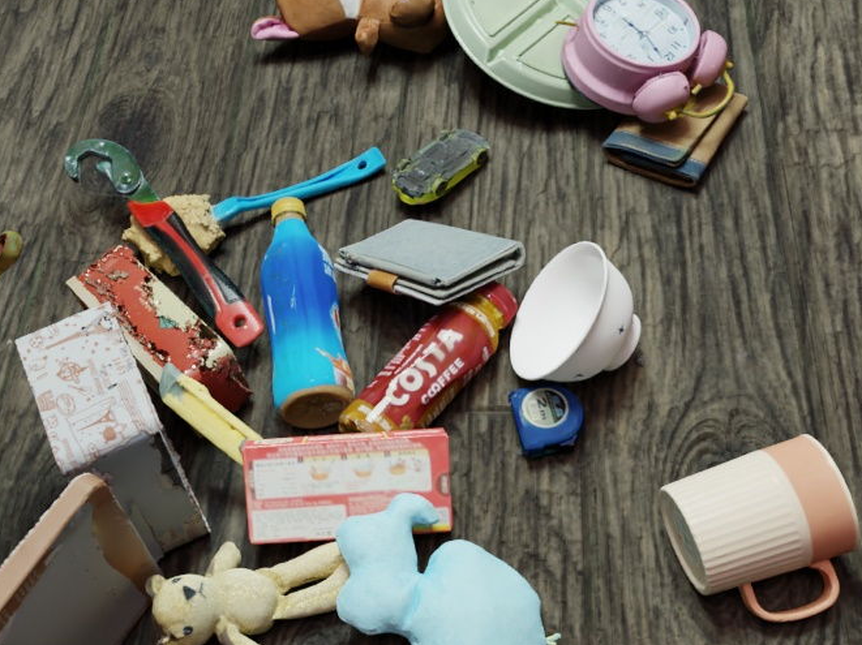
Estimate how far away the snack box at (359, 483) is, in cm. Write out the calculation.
Opposite edges: (244, 493), (450, 477)
True span ≈ 15.4 cm
Apparent span = sqrt((450 - 244)^2 + (493 - 477)^2) = 207 px
Focal length ≈ 1200 px
Depth = focal length * true span / apparent span = 1200 * 15.4 / 207 = 89.3 cm
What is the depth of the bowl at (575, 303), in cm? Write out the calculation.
Opposite edges: (577, 242), (577, 382)
True span ≈ 11.0 cm
Apparent span = 382 - 242 = 140 px
Depth = focal length * true span / apparent span = 1200 * 11.0 / 140 = 94.3 cm
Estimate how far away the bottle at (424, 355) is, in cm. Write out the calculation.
Opposite edges: (502, 284), (363, 432)
True span ≈ 16.2 cm
Apparent span = sqrt((502 - 363)^2 + (432 - 284)^2) = 203 px
Depth = focal length * true span / apparent span = 1200 * 16.2 / 203 = 95.8 cm
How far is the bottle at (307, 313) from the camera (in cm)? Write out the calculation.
Opposite edges: (280, 199), (321, 428)
True span ≈ 19.7 cm
Apparent span = sqrt((321 - 280)^2 + (428 - 199)^2) = 233 px
Depth = focal length * true span / apparent span = 1200 * 19.7 / 233 = 101.5 cm
